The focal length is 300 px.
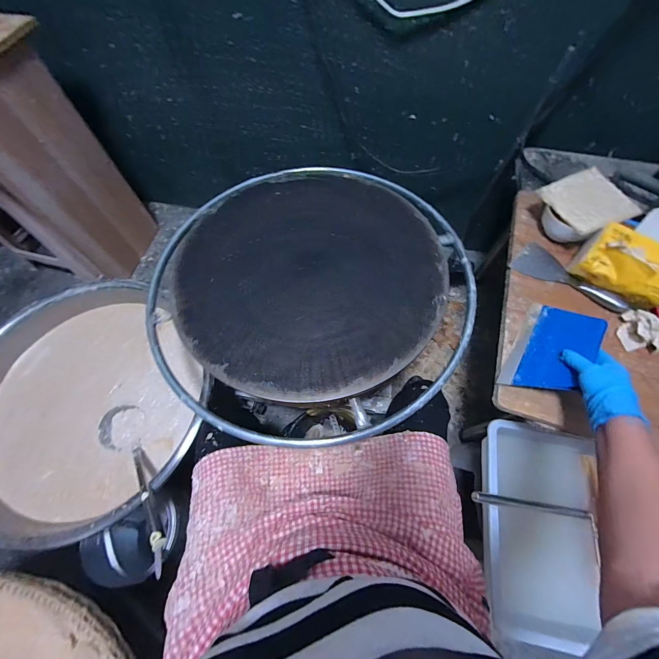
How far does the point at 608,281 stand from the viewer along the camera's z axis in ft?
1.92

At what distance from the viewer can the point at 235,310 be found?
0.60 meters

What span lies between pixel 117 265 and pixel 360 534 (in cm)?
136.2

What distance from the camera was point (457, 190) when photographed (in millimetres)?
1082

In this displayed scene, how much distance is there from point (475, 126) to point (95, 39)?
113.9 cm

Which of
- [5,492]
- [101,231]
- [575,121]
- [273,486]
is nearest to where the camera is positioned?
[273,486]

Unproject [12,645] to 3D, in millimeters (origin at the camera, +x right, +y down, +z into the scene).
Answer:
(-536, 535, 513)

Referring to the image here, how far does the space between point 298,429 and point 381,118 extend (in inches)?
37.86

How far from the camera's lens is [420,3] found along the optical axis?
0.68 m

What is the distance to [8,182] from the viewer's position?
831 mm

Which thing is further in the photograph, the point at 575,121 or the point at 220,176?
the point at 220,176

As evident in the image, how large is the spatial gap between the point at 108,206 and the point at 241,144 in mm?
542

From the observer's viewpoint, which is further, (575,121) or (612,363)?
(575,121)

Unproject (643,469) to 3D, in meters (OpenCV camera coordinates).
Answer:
(0.363, 0.162, 0.350)

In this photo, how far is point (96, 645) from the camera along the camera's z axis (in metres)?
0.50

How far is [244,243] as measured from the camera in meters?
0.68

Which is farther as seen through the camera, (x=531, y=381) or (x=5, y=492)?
(x=5, y=492)

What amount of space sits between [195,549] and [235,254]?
21.15 inches

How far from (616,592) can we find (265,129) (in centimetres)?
130.8

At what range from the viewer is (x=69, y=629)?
515mm

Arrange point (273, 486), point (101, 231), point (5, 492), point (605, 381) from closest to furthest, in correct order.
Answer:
point (605, 381) → point (273, 486) → point (5, 492) → point (101, 231)

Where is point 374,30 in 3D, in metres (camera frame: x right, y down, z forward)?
(0.112, -0.737, 0.748)

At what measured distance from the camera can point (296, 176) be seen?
31.13 inches
